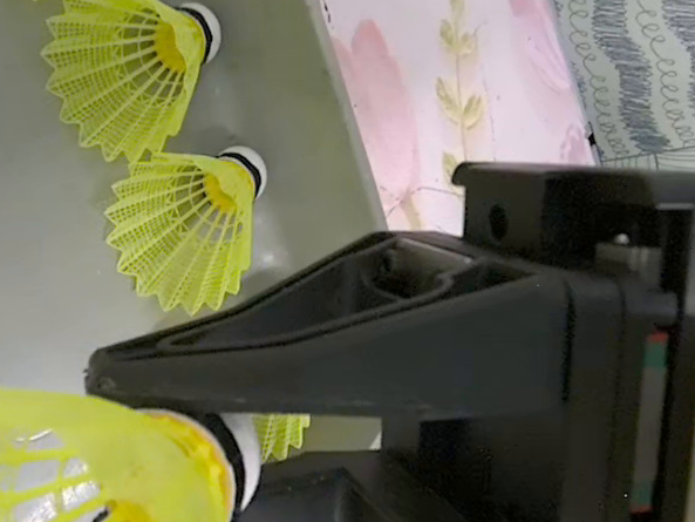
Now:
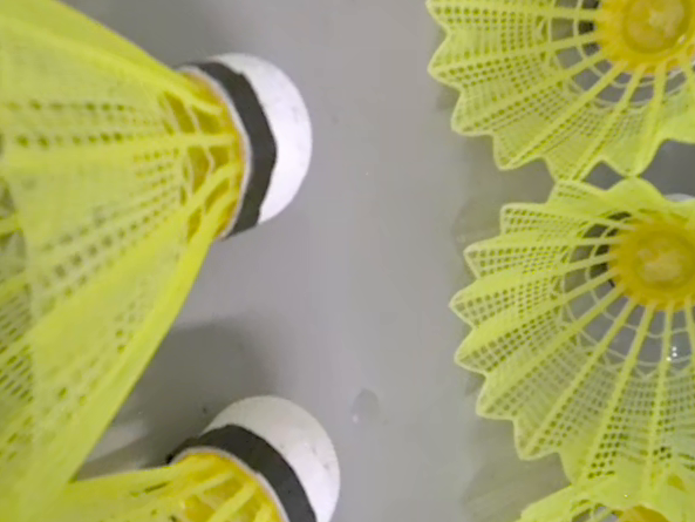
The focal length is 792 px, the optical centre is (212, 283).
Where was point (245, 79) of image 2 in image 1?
out of view
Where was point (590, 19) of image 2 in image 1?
out of view
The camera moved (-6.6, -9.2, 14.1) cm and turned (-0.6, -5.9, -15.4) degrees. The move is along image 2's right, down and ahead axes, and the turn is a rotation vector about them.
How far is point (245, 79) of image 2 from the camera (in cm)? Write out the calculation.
In image 1: out of view, so can't triangulate
Estimated depth ≈ 11.2 cm
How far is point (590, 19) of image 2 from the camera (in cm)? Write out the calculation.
In image 1: out of view, so can't triangulate
Estimated depth ≈ 17.7 cm
